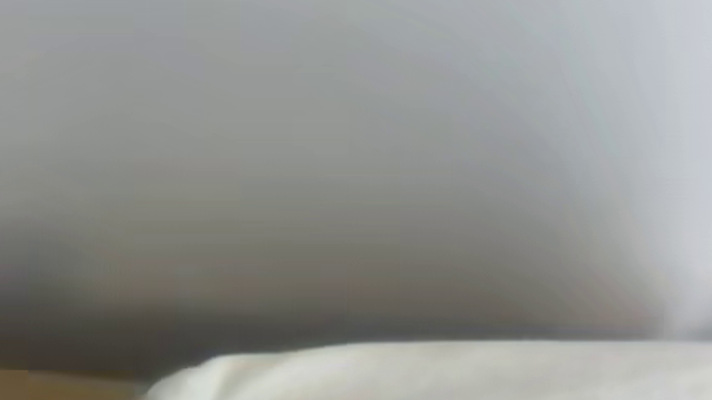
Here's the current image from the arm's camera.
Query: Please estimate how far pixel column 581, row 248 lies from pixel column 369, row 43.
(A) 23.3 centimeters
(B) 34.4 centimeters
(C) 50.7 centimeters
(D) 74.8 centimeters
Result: A
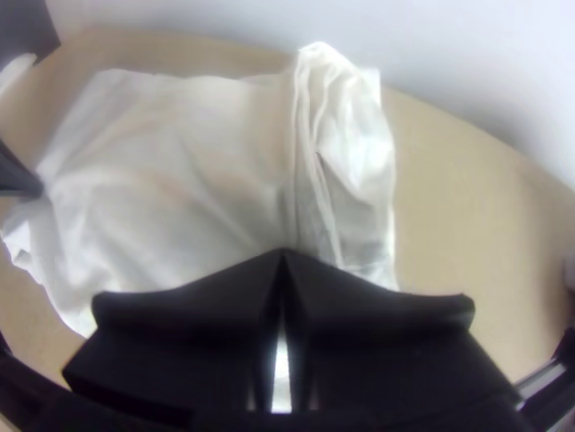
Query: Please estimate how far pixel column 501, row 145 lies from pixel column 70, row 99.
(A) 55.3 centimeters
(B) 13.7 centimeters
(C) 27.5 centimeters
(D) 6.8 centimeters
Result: A
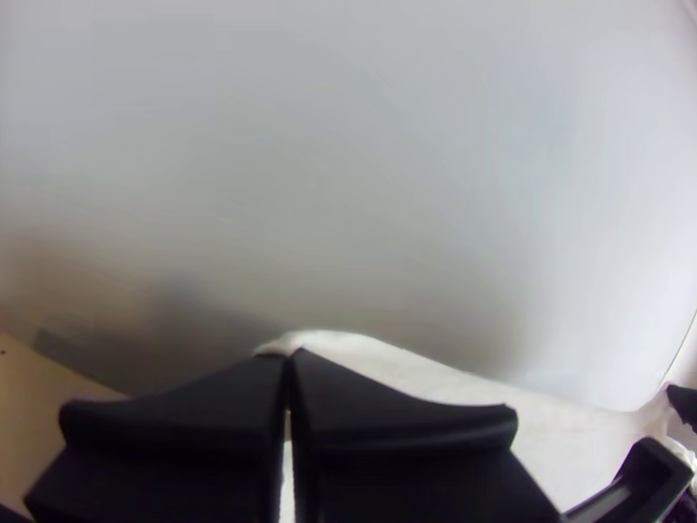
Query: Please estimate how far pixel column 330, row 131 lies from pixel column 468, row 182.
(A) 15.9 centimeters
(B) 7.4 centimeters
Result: A
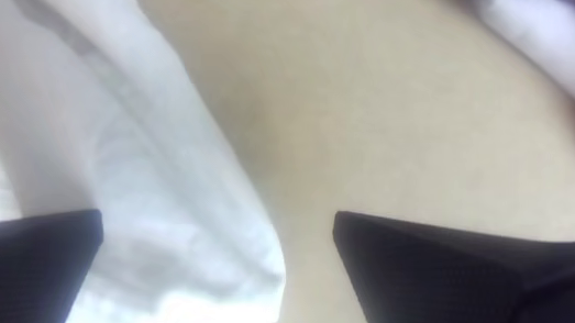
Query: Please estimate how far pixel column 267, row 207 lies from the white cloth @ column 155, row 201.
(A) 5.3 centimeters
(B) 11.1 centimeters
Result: A
